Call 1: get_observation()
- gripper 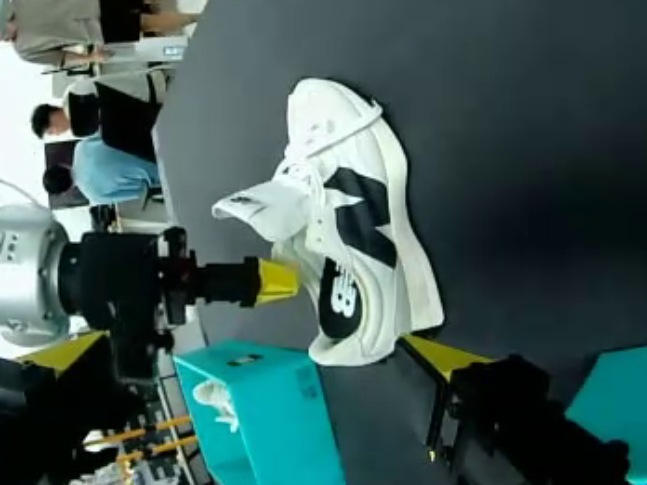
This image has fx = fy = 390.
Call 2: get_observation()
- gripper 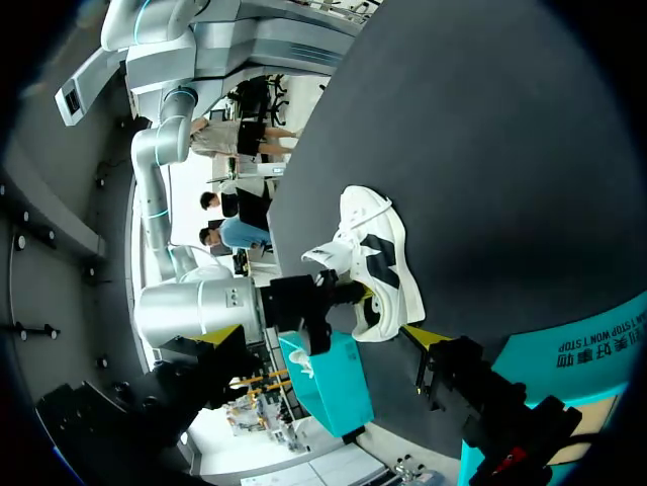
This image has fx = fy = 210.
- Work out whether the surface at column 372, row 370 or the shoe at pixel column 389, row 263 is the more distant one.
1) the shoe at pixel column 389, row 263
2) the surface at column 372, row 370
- 2) the surface at column 372, row 370
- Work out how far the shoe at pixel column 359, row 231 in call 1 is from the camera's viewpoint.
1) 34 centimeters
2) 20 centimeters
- 1) 34 centimeters
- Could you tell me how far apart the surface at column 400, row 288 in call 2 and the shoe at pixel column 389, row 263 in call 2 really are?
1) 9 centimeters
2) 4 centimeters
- 2) 4 centimeters
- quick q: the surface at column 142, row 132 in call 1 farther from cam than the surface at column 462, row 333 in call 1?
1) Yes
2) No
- 1) Yes
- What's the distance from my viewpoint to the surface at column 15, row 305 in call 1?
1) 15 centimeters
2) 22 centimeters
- 2) 22 centimeters
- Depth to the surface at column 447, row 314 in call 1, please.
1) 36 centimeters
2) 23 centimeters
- 1) 36 centimeters
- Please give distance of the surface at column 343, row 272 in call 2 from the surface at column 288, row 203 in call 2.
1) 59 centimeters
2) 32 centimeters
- 1) 59 centimeters
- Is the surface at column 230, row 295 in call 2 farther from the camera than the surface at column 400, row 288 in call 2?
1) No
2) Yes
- 1) No
